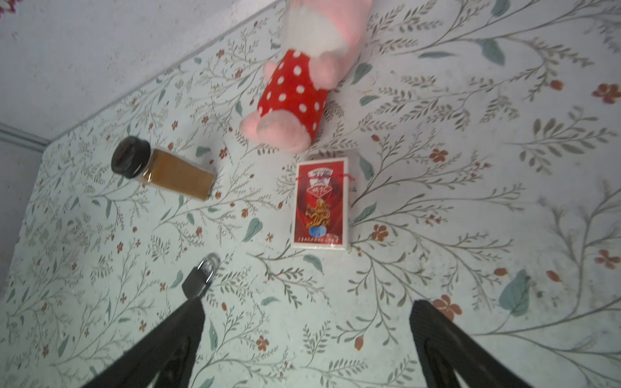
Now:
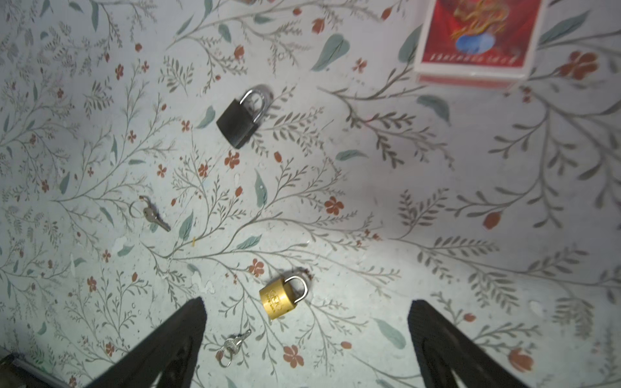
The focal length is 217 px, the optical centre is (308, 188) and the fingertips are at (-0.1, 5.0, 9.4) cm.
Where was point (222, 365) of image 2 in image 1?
out of view
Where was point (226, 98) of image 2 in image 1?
[190, 263]
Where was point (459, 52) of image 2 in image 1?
[311, 236]
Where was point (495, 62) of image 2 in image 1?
[329, 241]
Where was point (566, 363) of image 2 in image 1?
out of view
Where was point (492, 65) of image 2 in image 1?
[328, 243]
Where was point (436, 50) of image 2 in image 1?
[300, 235]
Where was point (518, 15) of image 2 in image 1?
[334, 215]
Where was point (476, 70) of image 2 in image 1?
[321, 246]
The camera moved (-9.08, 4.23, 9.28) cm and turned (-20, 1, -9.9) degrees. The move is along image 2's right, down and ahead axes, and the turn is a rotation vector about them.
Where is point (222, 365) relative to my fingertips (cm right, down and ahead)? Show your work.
Same point in image 1: out of view, so can't triangulate
Estimated depth ≈ 20.3 cm
Right of the camera ≈ -8.0 cm
Down from the camera ≈ 15.5 cm
From the fingertips = (right, down, depth) - fingertips = (-8.0, 15.5, 20.3) - (-0.1, 5.0, 9.4) = (-7.9, 10.5, 10.9) cm
Between the fingers? no
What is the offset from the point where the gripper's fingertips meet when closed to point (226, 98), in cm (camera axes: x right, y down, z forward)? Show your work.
Same point in image 1: (190, 263)
Lens distortion: small, but non-square pixels can throw off triangulation
Estimated depth ≈ 20.8 cm
Right of the camera ≈ -7.9 cm
Down from the camera ≈ -8.1 cm
From the fingertips = (right, down, depth) - fingertips = (-7.9, -8.1, 20.8) - (-0.1, 5.0, 9.4) = (-7.8, -13.1, 11.4) cm
Between the fingers? no
